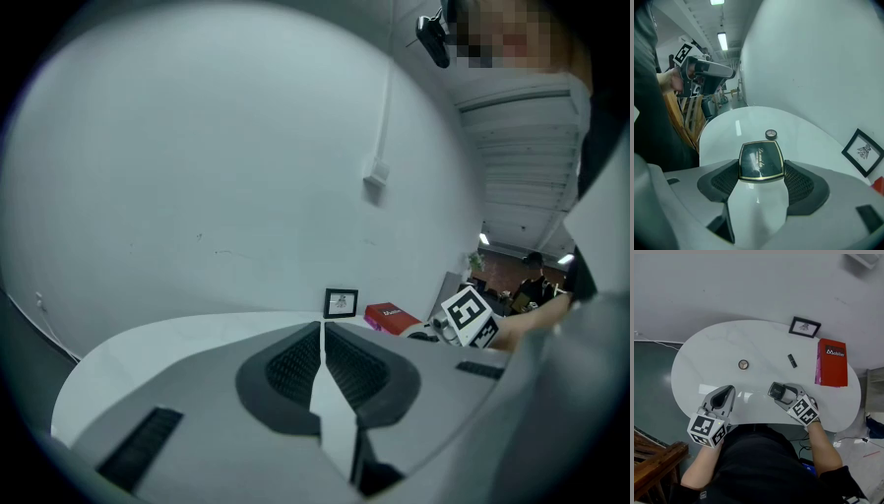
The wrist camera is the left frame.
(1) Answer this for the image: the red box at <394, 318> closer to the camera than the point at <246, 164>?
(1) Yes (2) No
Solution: 2
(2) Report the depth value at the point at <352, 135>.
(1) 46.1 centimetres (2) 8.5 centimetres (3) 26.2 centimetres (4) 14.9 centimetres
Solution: 1
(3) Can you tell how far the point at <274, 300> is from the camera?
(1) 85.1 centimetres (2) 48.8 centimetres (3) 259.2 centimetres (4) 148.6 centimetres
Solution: 2
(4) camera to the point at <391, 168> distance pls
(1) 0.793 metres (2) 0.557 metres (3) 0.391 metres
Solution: 2
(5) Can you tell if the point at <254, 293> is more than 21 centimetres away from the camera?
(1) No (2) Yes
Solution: 2
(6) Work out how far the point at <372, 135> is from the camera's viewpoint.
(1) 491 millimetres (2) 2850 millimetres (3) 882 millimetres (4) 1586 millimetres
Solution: 1
